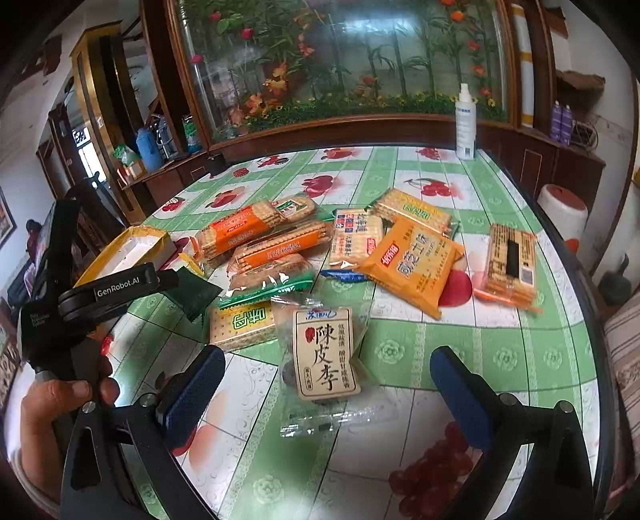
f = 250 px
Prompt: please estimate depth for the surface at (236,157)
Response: 1309mm

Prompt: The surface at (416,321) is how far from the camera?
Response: 192mm

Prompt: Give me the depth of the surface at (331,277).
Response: 246mm

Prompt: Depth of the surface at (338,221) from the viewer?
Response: 285mm

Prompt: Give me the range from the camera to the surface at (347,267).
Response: 231mm

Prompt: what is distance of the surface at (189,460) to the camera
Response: 129mm

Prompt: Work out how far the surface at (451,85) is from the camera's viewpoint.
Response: 833mm

